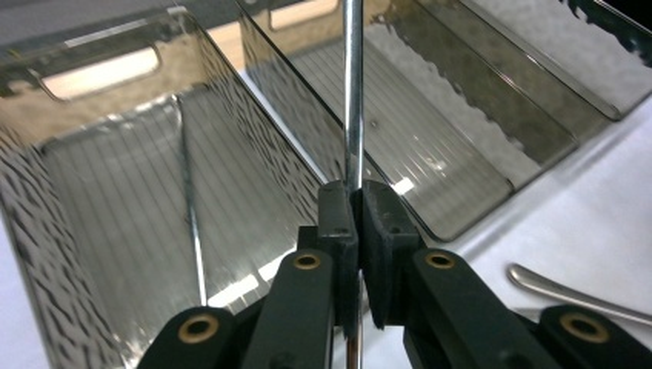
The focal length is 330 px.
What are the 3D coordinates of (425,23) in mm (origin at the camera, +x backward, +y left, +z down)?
(-313, -94, -152)

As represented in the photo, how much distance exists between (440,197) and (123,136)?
0.28m

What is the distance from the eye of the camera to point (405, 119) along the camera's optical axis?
1.102 ft

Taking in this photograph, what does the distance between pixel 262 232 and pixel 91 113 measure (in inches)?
7.09

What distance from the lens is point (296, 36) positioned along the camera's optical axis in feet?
1.16

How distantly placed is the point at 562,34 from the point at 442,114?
198mm

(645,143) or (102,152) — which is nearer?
(102,152)

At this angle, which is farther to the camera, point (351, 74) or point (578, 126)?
point (578, 126)

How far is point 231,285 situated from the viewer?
0.24 meters

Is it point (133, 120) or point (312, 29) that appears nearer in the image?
point (133, 120)

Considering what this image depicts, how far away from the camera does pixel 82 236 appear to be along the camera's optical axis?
241mm

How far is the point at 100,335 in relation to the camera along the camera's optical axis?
0.20 m

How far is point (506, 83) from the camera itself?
27.3 centimetres

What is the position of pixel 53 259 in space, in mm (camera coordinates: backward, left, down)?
(-189, 156, 42)

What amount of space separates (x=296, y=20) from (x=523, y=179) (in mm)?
268

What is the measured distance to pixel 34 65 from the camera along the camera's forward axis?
9.04 inches

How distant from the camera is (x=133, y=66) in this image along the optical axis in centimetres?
27.3

